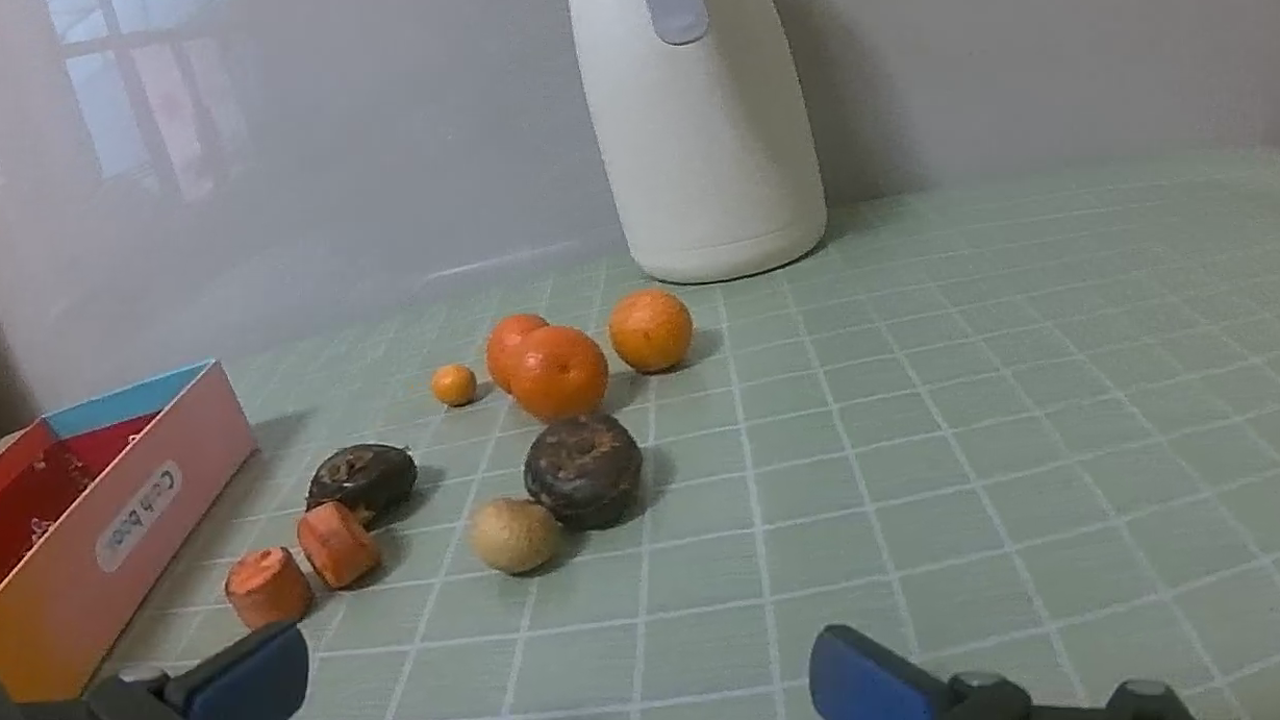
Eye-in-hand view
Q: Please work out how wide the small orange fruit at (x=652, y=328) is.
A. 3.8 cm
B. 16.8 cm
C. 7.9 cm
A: A
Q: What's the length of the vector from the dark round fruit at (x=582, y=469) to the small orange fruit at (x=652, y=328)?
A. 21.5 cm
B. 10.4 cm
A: B
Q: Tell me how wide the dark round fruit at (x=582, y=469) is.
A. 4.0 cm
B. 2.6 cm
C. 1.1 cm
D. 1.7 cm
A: A
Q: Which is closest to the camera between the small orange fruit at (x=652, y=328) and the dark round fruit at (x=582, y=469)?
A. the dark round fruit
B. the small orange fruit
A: A
